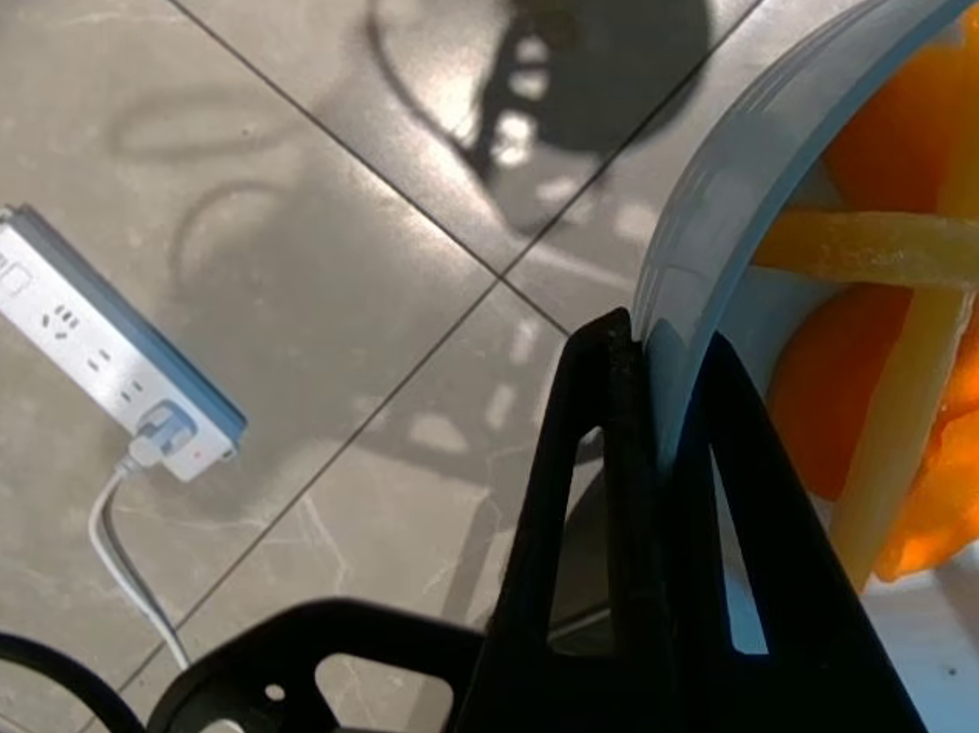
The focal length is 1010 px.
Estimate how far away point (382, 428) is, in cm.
72.9
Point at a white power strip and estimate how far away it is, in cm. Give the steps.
Location: (34, 278)
Endpoints: (73, 380), (137, 312)
Apparent size = sqrt((137 - 73)^2 + (380 - 312)^2) = 93 px
True size: about 6.3 cm
Distance from the camera = focal length * true size / apparent size = 1010 * 6.3 / 93 = 68.4 cm
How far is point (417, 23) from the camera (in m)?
0.612
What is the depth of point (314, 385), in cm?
71.4
